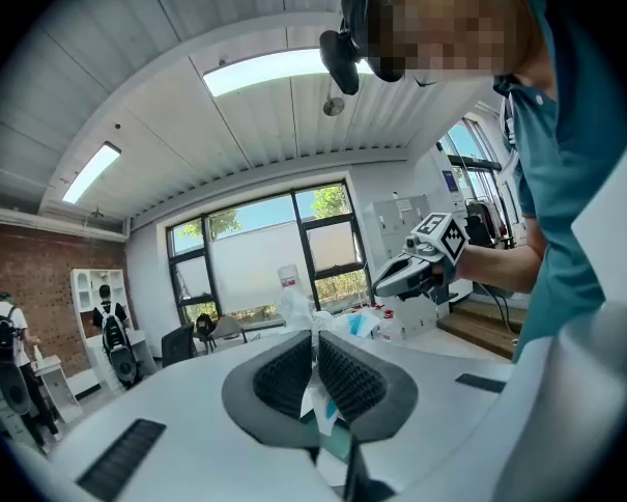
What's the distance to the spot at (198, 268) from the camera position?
123.3in

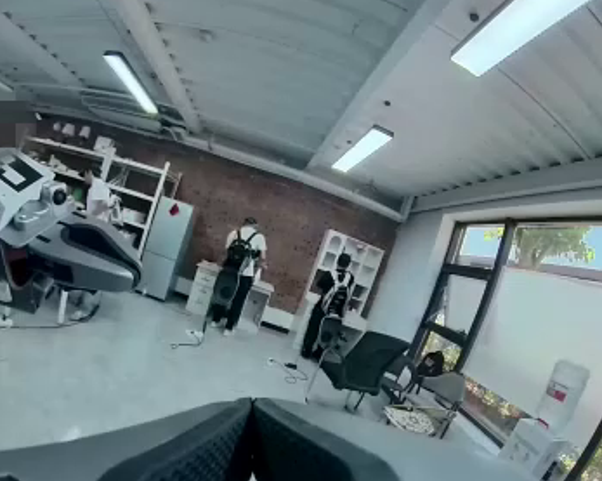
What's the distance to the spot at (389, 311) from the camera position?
199.6in

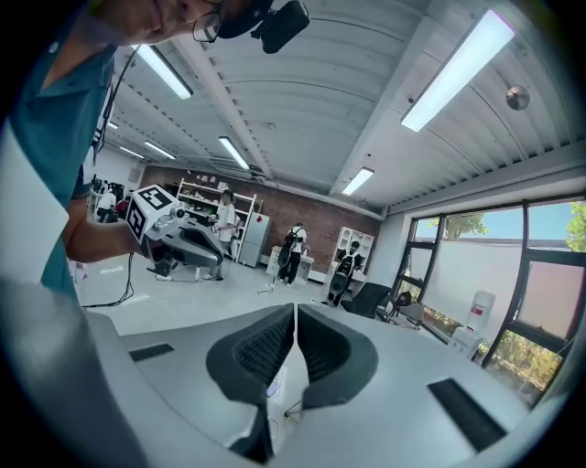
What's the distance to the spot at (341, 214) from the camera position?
199.0in

